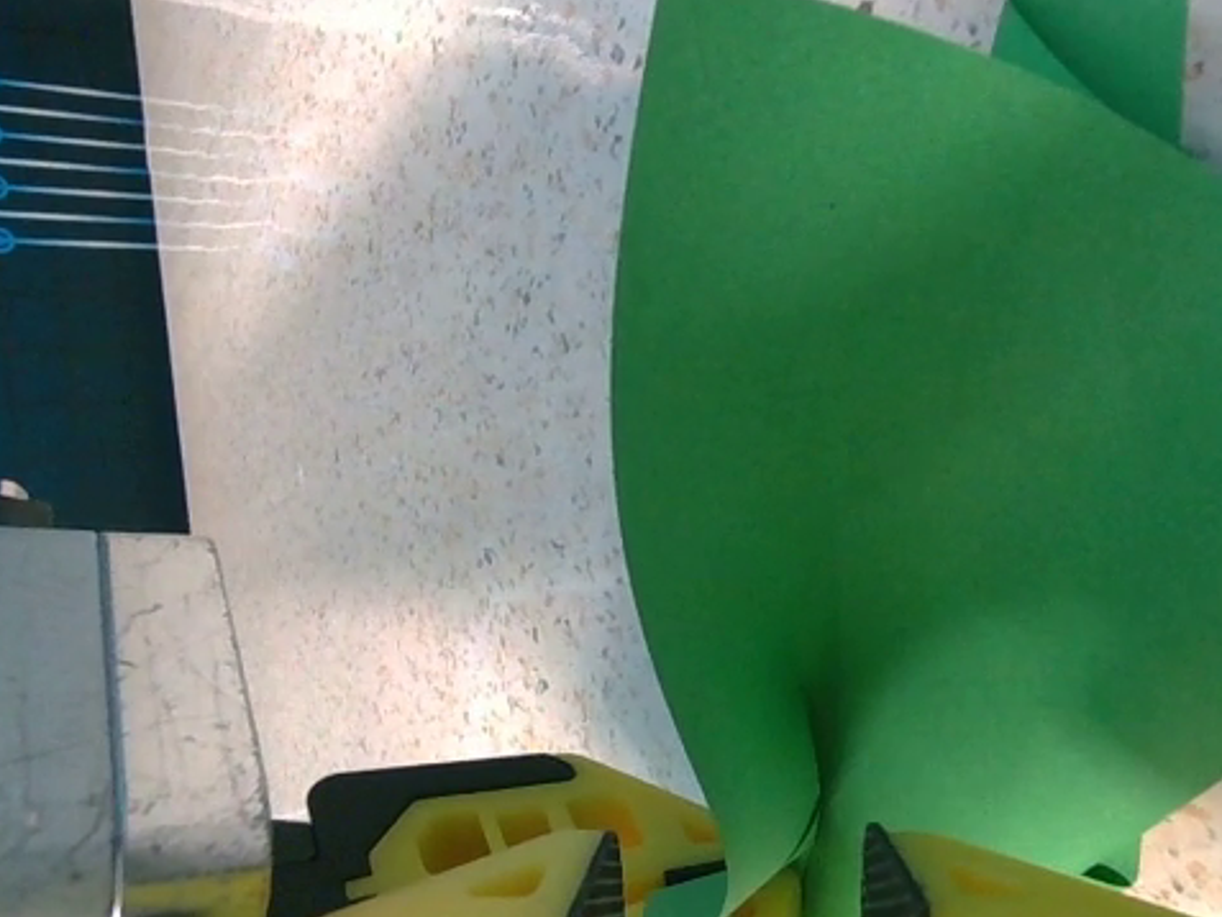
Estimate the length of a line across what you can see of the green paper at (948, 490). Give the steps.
True span ≈ 9.4 cm
Edge pixels: (649, 70), (1173, 807)
Apparent span = √((1173 - 649)² + (807 - 70)²) = 904 px
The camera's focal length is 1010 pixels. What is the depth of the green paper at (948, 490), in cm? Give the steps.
Depth = focal length × true span / apparent span = 1010 × 9.4 / 904 = 10.5 cm
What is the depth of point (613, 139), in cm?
18.3
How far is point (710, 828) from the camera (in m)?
0.15
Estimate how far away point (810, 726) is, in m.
0.14
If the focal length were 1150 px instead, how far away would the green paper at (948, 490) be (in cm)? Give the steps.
Depth = focal length × true span / apparent span = 1150 × 9.4 / 904 = 12.0 cm
